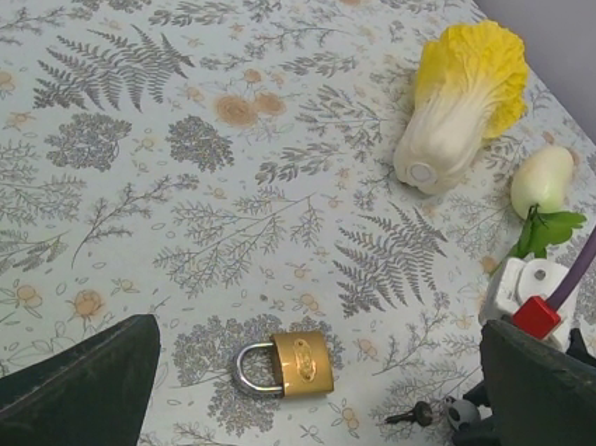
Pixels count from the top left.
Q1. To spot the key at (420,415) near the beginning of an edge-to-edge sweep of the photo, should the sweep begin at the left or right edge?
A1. Right

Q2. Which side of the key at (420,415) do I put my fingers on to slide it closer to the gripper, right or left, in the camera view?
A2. Right

